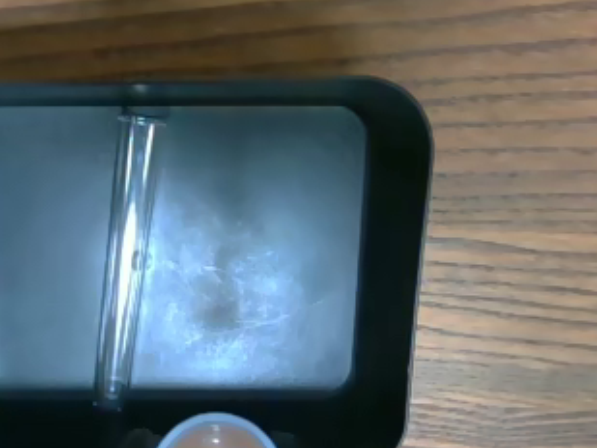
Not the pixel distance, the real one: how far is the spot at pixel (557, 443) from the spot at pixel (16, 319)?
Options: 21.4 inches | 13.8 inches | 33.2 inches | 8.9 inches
8.9 inches

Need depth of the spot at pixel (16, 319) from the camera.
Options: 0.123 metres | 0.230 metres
0.230 metres

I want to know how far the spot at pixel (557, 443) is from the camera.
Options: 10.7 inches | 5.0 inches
10.7 inches

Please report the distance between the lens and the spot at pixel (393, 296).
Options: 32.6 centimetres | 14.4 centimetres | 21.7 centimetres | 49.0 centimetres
21.7 centimetres

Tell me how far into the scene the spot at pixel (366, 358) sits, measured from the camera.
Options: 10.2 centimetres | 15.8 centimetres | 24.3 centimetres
24.3 centimetres

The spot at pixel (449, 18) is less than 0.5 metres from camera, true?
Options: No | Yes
Yes

